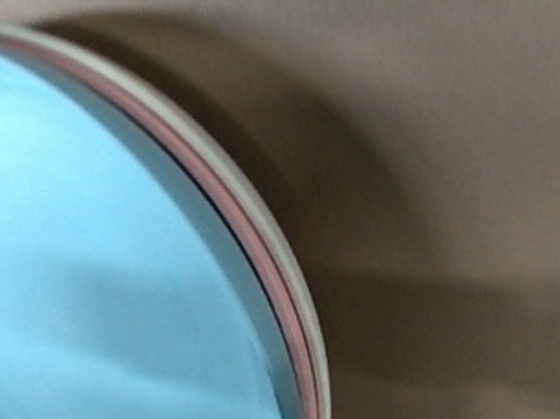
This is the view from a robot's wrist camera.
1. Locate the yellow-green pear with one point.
I can't answer that: there isn't a yellow-green pear in the photo.
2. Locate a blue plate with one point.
column 33, row 297
